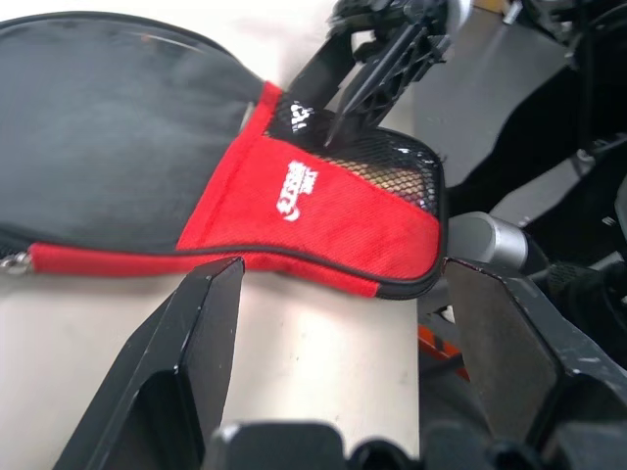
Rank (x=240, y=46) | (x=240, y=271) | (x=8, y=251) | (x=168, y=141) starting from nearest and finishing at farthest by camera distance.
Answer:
(x=240, y=271)
(x=8, y=251)
(x=168, y=141)
(x=240, y=46)

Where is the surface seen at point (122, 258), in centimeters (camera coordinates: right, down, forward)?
(-7.6, 0.8, 15.4)

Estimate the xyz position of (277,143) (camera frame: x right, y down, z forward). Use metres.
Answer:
(-0.020, -0.051, 0.211)

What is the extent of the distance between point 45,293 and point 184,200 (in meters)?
0.067

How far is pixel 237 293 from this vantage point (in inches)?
4.09

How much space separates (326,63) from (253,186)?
3.93 inches

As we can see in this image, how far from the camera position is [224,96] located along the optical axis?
0.232 metres

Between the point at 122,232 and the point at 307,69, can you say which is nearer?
the point at 122,232

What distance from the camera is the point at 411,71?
203mm

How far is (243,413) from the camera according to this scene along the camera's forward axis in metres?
0.149

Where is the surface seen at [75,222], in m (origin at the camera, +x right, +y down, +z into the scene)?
(-0.099, -0.006, 0.159)

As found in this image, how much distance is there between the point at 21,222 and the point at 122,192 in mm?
40

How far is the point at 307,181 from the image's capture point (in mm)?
202

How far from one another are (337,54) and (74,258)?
182 mm

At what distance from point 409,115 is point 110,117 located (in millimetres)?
205

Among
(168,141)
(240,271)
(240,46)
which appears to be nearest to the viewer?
(240,271)

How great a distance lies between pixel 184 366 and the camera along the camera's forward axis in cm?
6.2

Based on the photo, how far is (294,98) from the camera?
0.768ft

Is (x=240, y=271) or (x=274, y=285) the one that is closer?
(x=240, y=271)

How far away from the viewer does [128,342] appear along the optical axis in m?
0.066

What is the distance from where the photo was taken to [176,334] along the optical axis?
0.066 m

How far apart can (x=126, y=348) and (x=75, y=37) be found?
23.3 centimetres

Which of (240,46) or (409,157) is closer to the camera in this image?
(409,157)
